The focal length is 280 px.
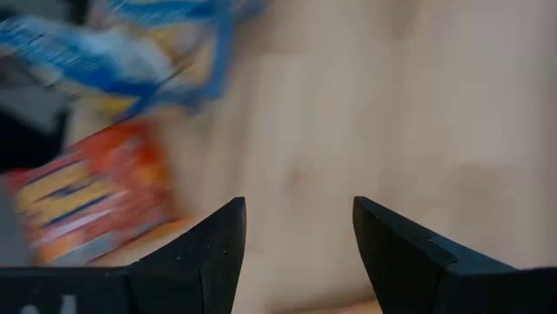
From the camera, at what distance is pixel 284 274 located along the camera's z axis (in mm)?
252

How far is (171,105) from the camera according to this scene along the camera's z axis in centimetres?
28.0

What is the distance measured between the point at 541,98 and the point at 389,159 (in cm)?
13.1

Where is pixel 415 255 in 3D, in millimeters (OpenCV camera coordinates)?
(34, 23, 67)

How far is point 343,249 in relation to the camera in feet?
0.806

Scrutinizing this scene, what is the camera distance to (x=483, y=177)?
9.15 inches

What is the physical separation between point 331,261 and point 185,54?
22.9 cm

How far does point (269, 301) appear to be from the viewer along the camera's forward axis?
0.253m

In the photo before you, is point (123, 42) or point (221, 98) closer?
point (123, 42)

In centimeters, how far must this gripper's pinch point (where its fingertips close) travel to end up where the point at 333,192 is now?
14.8

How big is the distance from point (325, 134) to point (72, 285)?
23.6cm

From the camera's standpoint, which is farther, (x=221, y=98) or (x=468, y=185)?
(x=221, y=98)

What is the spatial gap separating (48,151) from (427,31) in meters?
0.384

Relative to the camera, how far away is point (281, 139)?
262mm

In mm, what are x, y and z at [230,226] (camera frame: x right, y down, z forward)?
(-13, 19, 79)

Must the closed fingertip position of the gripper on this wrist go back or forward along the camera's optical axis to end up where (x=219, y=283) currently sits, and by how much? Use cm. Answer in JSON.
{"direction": "back", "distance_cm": 3.8}

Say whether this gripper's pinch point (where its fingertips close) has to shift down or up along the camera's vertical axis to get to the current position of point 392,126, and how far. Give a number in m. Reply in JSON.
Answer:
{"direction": "up", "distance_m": 0.047}

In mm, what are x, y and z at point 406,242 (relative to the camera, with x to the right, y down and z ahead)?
(33, 21, 70)

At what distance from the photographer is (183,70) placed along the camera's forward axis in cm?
26.8

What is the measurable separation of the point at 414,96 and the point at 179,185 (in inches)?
9.14

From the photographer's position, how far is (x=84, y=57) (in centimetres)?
23.1

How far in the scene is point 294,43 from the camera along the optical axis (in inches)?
10.53

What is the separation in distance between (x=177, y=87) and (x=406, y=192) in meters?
0.232

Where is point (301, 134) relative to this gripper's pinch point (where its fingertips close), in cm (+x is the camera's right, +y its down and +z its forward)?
(1.3, -4.1, 15.0)
